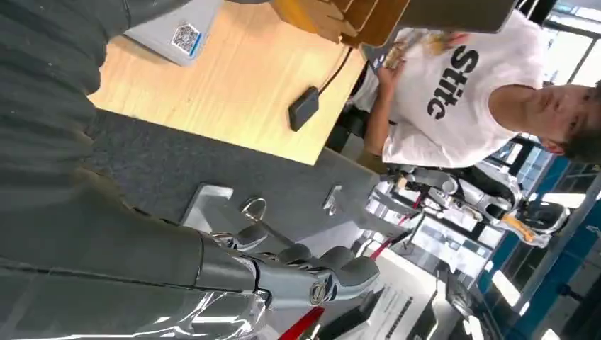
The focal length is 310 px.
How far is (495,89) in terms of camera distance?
34.93 inches

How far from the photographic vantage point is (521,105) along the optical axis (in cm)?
80.6

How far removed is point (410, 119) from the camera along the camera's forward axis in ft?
3.540

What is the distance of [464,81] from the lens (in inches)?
37.18

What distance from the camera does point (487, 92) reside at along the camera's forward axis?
0.899m

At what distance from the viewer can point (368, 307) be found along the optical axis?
49.35 inches

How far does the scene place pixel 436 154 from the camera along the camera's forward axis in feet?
3.487

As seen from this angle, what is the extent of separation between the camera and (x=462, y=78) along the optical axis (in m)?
0.946

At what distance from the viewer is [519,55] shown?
2.822 ft
